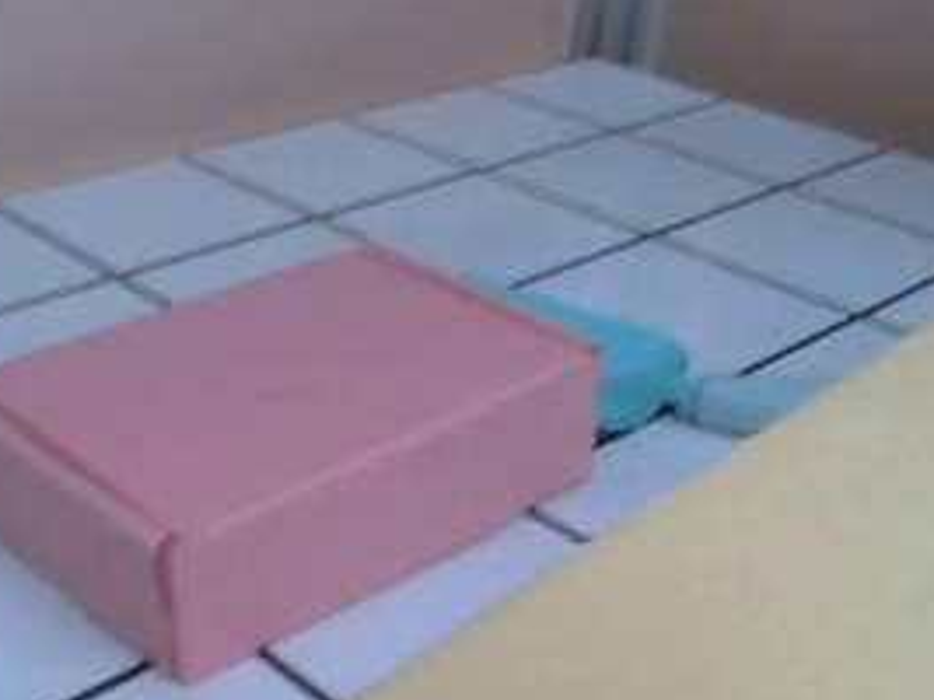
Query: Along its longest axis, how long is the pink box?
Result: 0.167 meters
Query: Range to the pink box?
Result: 0.336 meters
